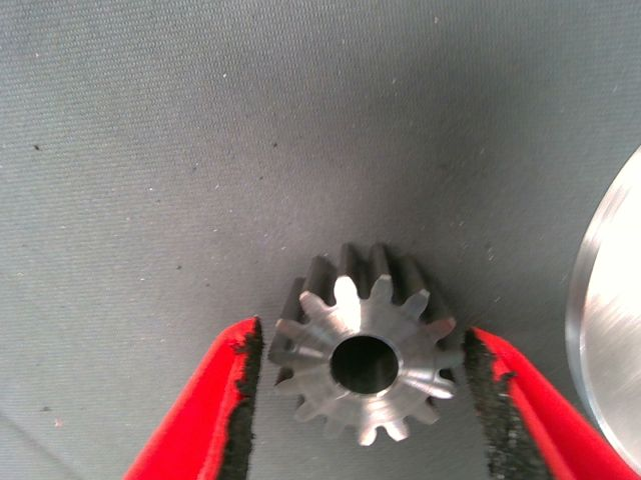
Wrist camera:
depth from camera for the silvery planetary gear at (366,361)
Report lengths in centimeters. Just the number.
9
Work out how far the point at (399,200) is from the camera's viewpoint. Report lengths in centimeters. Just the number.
10
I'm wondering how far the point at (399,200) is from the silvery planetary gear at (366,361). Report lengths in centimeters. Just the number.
4
